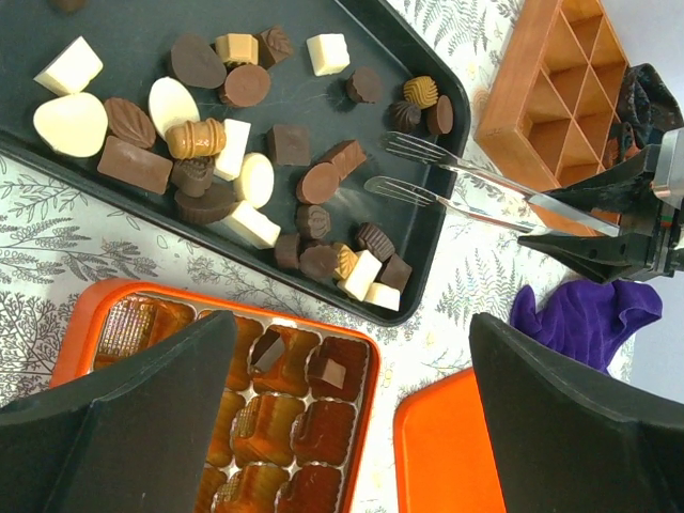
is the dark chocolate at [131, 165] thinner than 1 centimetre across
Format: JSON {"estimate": false}
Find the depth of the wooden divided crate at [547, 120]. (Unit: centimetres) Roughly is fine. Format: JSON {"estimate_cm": 53}
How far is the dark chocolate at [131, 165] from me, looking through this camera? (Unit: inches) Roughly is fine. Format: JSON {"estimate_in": 10}
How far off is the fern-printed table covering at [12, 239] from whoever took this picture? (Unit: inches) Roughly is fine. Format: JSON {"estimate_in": 9}
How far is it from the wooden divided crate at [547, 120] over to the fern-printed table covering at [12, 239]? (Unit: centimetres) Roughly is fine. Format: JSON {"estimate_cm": 52}
